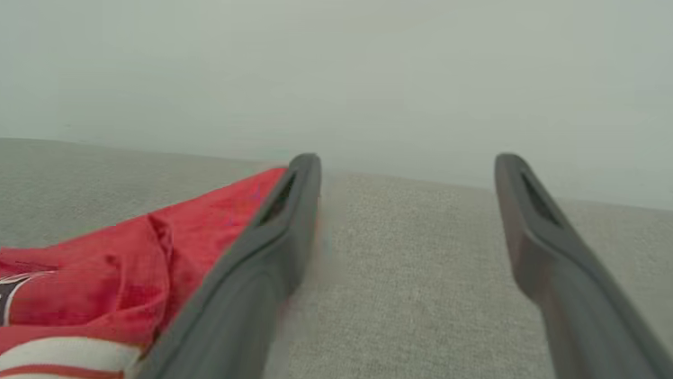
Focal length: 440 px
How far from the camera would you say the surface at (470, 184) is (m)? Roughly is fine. Estimated at 0.62m.
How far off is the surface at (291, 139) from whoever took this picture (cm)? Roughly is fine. Around 69cm.
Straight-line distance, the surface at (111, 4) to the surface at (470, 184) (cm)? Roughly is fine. Roughly 61cm in a straight line.
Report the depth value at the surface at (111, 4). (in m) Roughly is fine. Around 0.69m.
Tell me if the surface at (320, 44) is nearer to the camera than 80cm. yes
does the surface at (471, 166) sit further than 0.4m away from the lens yes
